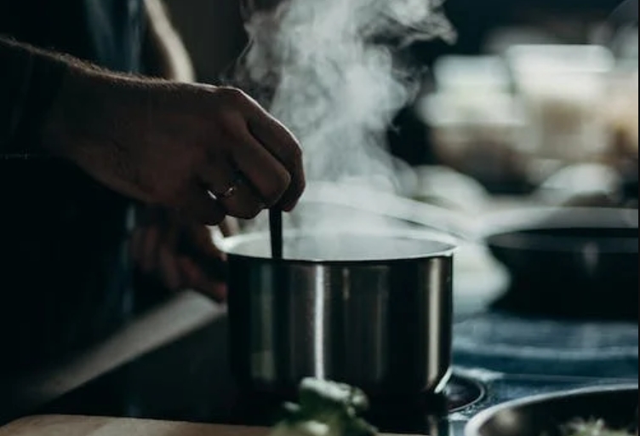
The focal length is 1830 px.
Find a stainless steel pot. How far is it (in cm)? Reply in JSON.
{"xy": [342, 311], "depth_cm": 134.7}
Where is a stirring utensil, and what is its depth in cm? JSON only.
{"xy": [276, 232], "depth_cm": 137.8}
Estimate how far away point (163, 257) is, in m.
1.827
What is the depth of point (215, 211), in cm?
137.5
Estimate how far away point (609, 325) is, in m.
1.831
